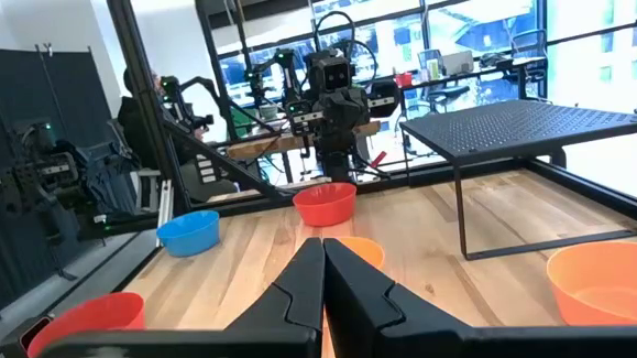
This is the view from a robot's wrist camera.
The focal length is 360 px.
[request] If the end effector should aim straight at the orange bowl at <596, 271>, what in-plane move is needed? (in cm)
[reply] 27.8 centimeters right; 13.1 centimeters down
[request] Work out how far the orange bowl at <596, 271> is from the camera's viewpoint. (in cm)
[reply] 33.9 centimeters
